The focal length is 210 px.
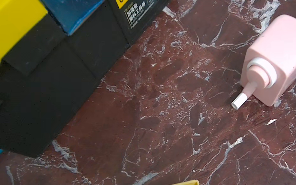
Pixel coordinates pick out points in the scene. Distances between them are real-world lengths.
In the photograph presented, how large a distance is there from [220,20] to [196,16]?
0.040m

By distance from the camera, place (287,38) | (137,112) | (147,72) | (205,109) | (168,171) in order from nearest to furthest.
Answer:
(287,38)
(168,171)
(205,109)
(137,112)
(147,72)

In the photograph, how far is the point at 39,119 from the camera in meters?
0.285

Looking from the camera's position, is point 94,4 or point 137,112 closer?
point 94,4

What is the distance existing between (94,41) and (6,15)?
0.104 metres

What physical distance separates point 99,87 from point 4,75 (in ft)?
0.428

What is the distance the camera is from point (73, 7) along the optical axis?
24.5 cm

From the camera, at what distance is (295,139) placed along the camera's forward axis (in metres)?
0.233

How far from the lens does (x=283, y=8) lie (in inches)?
13.00

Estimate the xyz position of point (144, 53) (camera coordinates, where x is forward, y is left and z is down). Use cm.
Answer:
(35.6, 0.1, -5.5)

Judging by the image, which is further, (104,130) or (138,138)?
(104,130)

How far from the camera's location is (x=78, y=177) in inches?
11.34

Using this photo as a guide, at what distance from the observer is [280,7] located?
333 millimetres

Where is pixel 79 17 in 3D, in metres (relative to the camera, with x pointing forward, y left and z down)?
(0.255, 0.066, -0.069)

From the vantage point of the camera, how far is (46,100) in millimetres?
279

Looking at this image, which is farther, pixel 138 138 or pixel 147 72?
pixel 147 72

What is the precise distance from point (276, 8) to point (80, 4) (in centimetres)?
28.9

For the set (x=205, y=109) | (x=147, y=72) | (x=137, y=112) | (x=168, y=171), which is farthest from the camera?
(x=147, y=72)

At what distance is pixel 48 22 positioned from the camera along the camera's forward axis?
233 mm

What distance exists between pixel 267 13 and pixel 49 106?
0.340 m

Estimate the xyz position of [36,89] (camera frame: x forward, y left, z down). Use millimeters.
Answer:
(263, 115, 1)

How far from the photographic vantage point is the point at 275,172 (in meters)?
0.222

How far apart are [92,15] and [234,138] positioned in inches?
8.62
